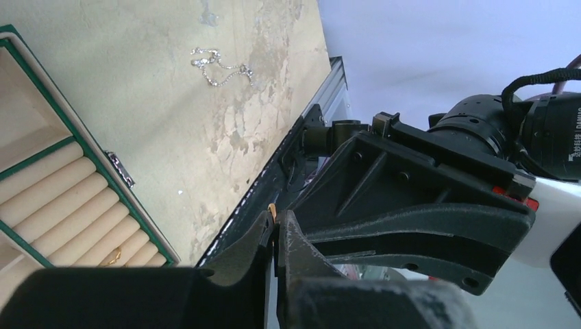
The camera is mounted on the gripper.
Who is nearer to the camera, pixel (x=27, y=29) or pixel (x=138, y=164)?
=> The closer one is pixel (x=27, y=29).
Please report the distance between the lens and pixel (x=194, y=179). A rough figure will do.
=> It's roughly 38 centimetres from the lens.
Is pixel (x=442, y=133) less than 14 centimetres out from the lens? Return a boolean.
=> false
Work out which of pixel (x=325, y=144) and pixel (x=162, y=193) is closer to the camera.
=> Pixel (x=162, y=193), it seems.
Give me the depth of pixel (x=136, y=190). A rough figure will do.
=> Approximately 31 centimetres.
